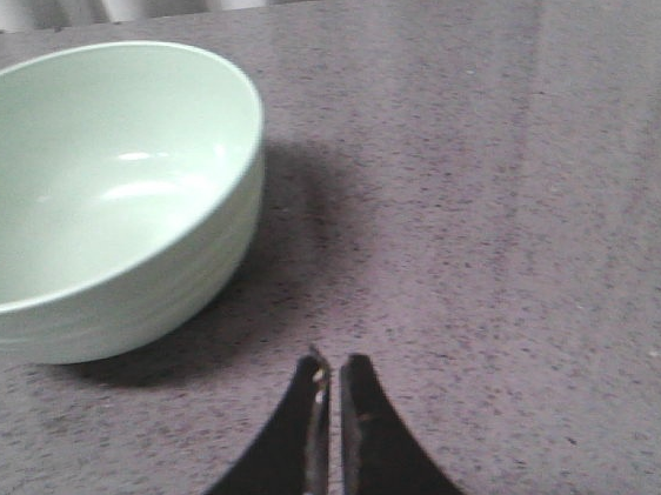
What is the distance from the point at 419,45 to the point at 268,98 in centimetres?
13.7

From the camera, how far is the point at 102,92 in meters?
0.346

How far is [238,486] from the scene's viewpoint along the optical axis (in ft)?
0.236

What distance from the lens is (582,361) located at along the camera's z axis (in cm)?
26.7

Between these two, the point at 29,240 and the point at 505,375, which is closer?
the point at 505,375

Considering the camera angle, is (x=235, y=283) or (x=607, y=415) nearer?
(x=607, y=415)

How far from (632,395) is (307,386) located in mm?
210

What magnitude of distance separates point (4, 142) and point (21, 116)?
18mm

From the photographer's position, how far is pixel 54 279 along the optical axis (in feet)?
1.063

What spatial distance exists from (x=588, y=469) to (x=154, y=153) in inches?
11.45

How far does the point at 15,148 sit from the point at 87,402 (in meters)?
0.160

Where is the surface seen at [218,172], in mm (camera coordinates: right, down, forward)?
(-68, -45, 346)

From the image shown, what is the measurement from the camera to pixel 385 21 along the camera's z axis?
1.699 ft

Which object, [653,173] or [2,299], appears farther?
[653,173]

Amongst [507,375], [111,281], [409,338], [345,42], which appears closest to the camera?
[111,281]

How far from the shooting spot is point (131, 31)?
1.847 feet

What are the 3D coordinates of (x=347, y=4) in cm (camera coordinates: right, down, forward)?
(1.6, -23.3, 55.1)

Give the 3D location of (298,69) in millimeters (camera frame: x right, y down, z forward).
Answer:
(-27, -148, 478)

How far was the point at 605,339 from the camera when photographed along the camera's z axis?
0.274 m

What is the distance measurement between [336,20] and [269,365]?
36.5 centimetres

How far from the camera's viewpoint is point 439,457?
24.5 centimetres

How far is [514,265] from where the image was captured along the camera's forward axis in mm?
310

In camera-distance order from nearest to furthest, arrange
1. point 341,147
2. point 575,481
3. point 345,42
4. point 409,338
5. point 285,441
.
point 285,441, point 575,481, point 409,338, point 341,147, point 345,42
